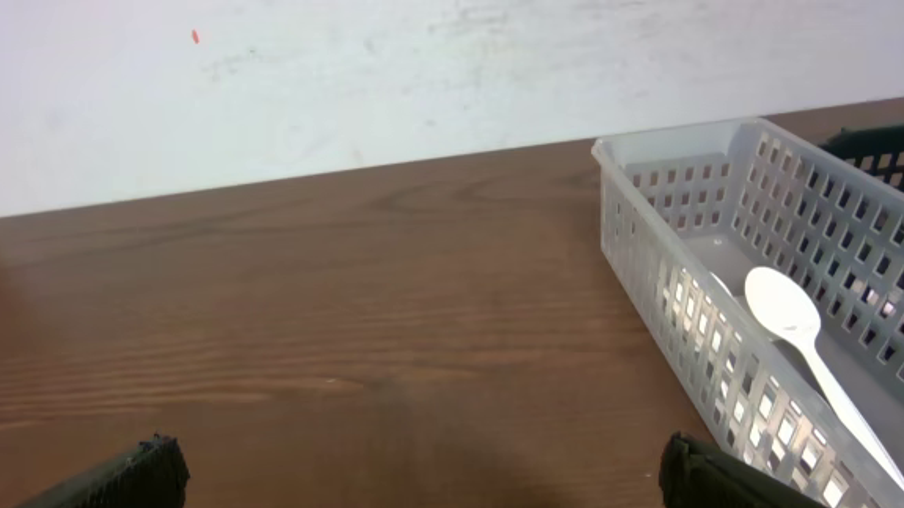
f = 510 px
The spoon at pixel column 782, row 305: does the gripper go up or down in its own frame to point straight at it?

In the gripper frame, pointing straight at the spoon at pixel column 782, row 305 requires the gripper to move down.

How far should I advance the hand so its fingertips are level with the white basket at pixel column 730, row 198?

31.0 centimeters or so.

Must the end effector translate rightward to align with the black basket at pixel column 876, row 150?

yep

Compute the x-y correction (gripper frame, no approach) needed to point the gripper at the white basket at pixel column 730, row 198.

The gripper should go 24.1 centimeters right and 4.1 centimeters down.

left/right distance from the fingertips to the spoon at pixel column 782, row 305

Looks like 22.9 centimeters right.

